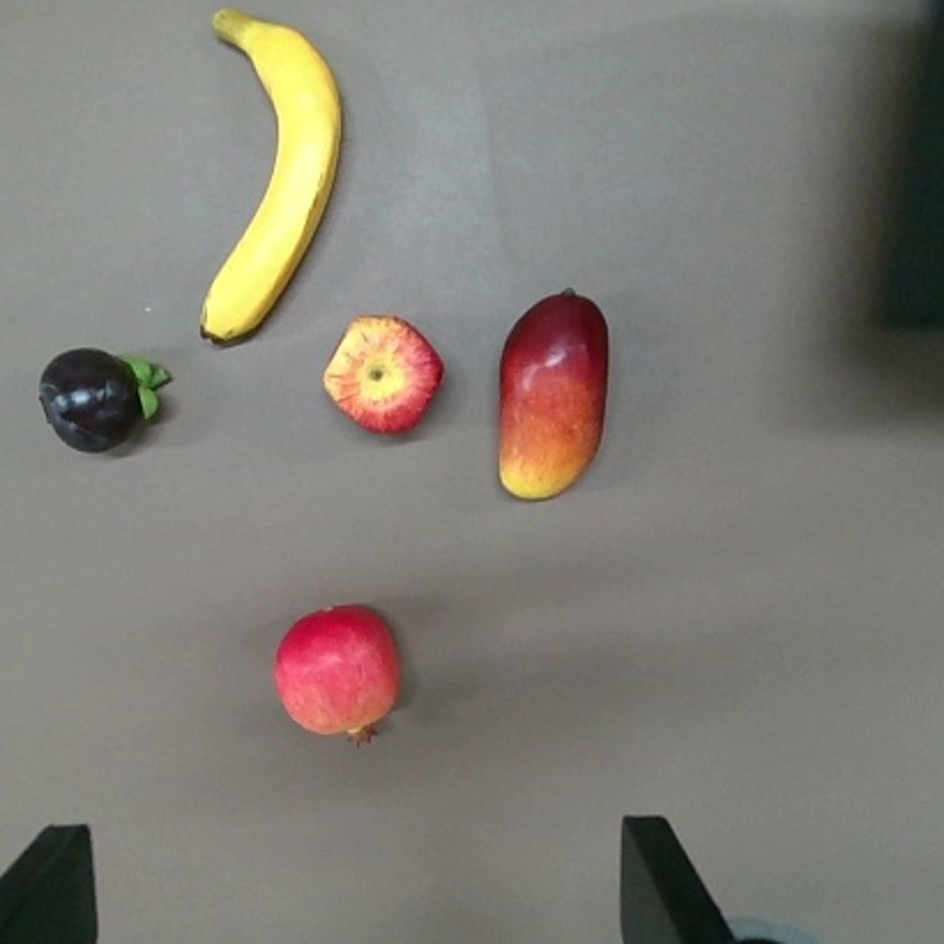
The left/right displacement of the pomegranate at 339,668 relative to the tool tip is 4 centimeters to the left.
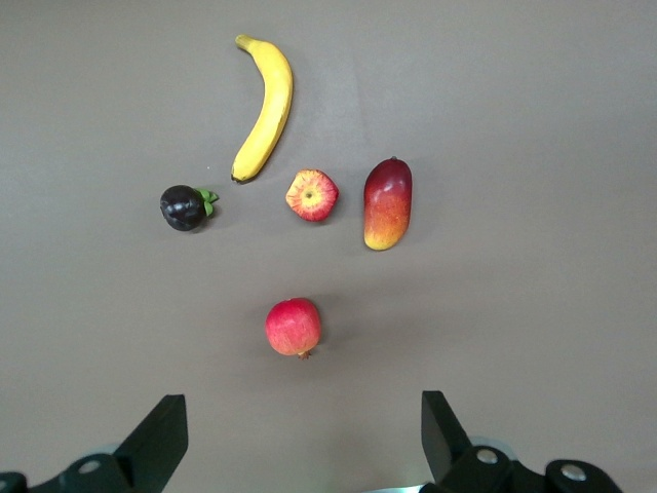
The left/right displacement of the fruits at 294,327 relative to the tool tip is 4 centimeters to the left.
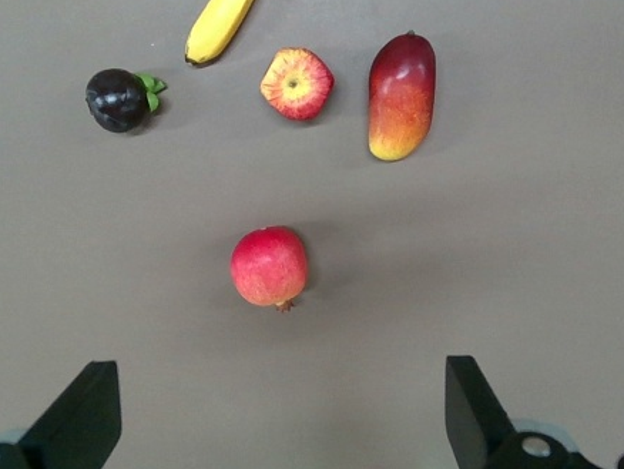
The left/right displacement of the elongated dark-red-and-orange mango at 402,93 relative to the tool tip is 8 centimeters to the right.
